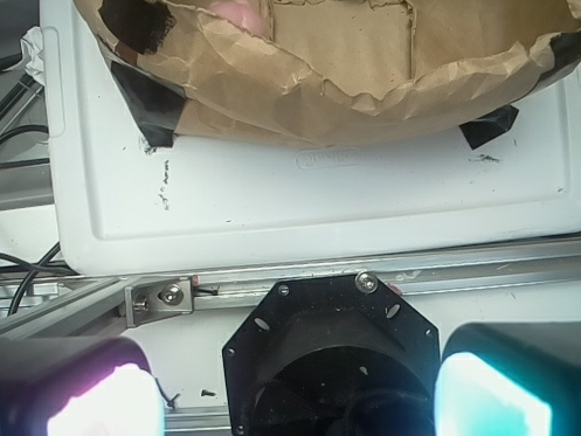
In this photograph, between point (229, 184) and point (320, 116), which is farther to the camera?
point (229, 184)

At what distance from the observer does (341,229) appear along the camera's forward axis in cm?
28.1

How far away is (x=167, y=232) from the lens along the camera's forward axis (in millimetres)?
284

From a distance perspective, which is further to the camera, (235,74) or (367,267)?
(367,267)

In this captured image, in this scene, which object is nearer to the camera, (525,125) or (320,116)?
(320,116)

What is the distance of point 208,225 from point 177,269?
0.041m

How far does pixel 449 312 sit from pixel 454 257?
0.044 m

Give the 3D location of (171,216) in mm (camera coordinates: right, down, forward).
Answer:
(-88, -1, 284)

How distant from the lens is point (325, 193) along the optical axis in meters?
0.283

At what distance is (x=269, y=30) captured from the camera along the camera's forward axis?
280 millimetres

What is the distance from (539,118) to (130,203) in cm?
31.3

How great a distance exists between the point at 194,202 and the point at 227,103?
0.123m

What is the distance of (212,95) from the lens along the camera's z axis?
17.3 cm

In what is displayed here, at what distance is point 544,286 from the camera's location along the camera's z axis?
294 mm

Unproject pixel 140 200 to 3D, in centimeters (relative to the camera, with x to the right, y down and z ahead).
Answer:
(-11.1, -1.3, 28.4)

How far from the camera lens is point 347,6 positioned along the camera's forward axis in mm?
280

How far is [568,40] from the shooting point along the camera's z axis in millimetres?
154

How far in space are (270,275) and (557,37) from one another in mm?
216

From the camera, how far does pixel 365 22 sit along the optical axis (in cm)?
28.0

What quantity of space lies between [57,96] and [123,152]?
0.229 ft

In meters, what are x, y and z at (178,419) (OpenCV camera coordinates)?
(-0.085, 0.153, 0.284)
